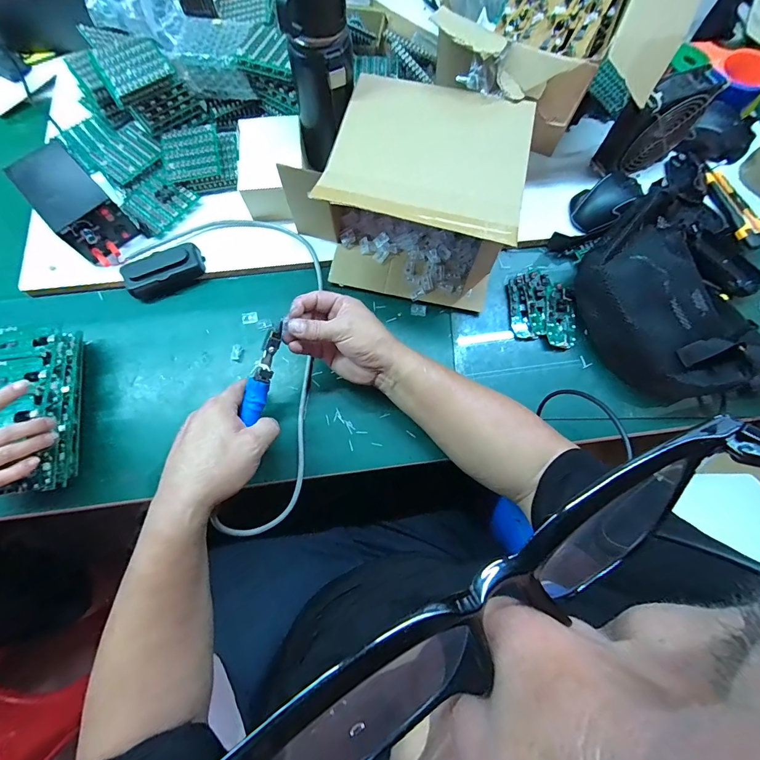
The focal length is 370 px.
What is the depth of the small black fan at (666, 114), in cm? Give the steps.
Opposite edges: (600, 174), (708, 66)
True size ≈ 21.5 cm
Apparent size = √((708 − 600)² + (174 − 66)²) = 153 px
Depth = focal length × true size / apparent size = 370 × 21.5 / 153 = 52.0 cm
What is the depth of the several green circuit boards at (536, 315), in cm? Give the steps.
Opposite edges: (532, 269), (532, 340)
True size ≈ 9.9 cm
Apparent size = 340 − 269 = 71 px
Depth = focal length × true size / apparent size = 370 × 9.9 / 71 = 51.6 cm
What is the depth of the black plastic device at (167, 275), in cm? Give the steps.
Opposite edges: (125, 288), (203, 257)
True size ≈ 11.8 cm
Apparent size = √((203 − 125)² + (288 − 257)²) = 84 px
Depth = focal length × true size / apparent size = 370 × 11.8 / 84 = 52.0 cm
